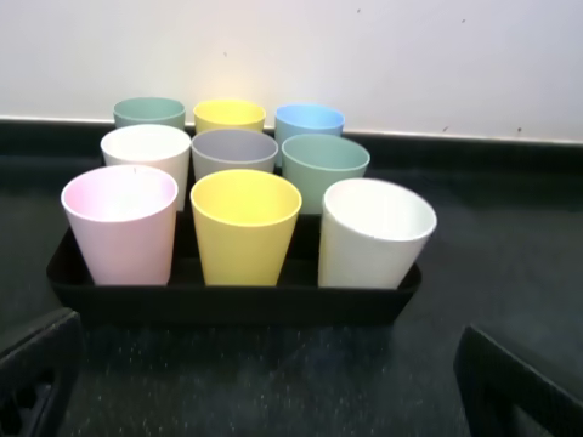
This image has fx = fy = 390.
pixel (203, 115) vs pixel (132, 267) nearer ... pixel (132, 267)
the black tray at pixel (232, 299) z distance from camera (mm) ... 264
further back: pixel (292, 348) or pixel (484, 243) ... pixel (484, 243)
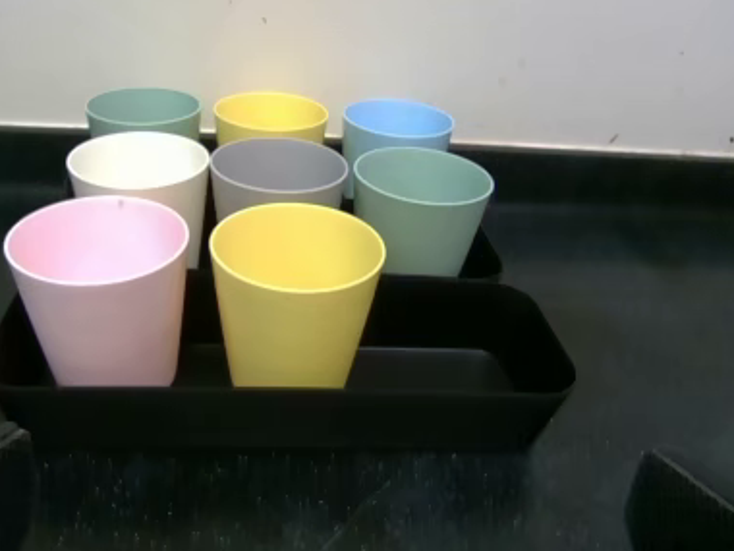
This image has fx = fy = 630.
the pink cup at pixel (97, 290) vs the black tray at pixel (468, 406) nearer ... pink cup
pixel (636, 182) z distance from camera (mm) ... 520
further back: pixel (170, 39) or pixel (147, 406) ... pixel (170, 39)
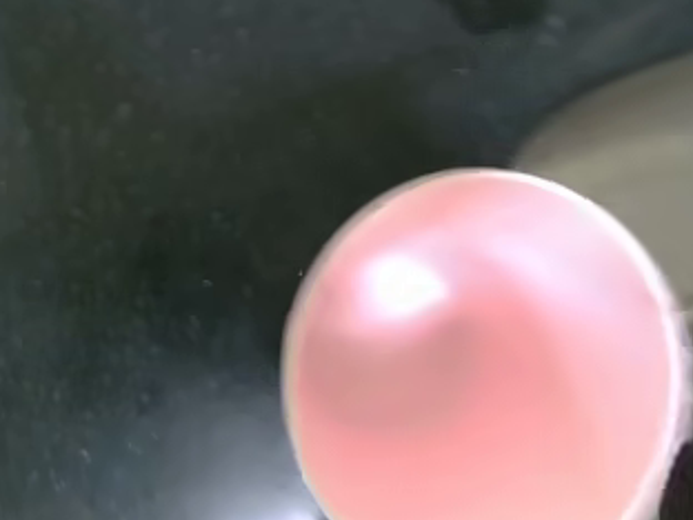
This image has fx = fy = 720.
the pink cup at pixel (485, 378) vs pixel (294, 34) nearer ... pink cup at pixel (485, 378)
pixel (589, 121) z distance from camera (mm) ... 238
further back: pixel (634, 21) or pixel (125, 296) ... pixel (634, 21)
